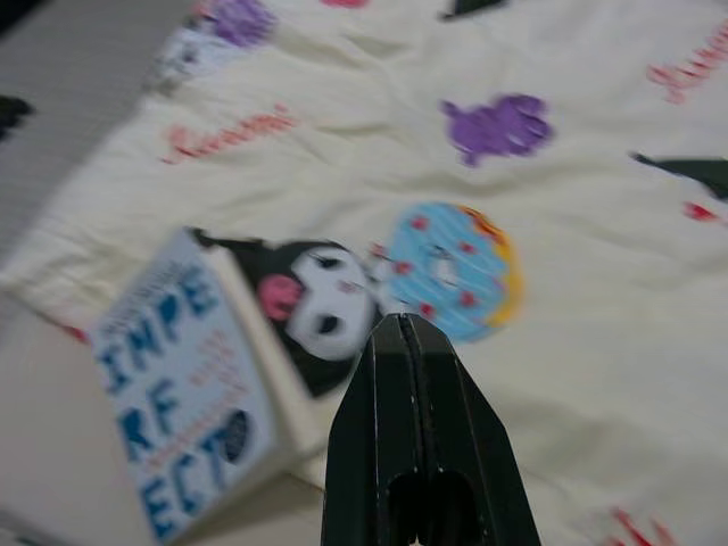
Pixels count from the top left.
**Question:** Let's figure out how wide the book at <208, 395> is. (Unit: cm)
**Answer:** 14.1

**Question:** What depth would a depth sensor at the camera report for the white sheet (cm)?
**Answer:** 32.4

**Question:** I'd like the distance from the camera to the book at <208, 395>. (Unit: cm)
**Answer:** 33.5

